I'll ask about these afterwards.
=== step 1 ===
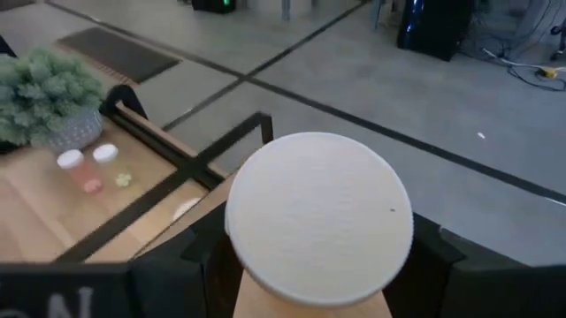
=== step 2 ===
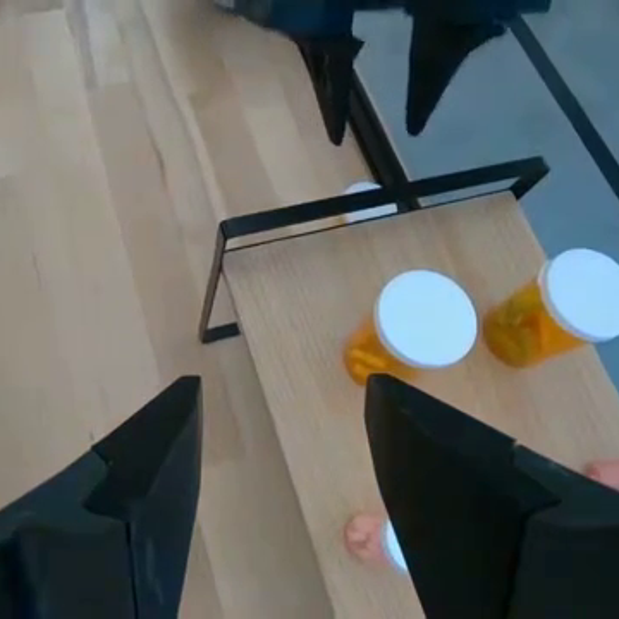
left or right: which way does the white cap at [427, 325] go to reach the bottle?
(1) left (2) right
2
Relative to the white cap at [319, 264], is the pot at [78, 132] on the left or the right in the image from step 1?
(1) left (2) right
1
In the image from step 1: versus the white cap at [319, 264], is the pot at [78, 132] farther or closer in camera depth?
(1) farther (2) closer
1
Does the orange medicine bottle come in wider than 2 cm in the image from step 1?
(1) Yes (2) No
1
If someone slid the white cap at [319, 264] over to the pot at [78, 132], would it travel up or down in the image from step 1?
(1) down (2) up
2
